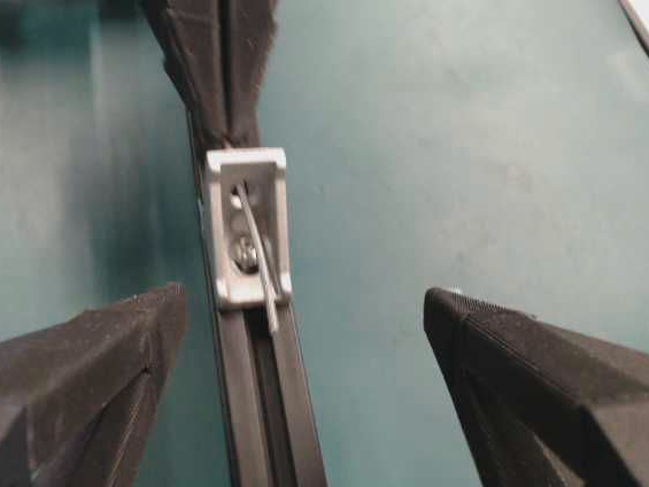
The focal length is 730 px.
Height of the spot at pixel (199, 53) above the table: 3.1 inches
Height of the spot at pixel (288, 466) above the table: 1.4 inches
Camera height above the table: 7.6 inches
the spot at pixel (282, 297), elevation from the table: 1.6 inches
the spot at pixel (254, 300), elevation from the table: 1.5 inches
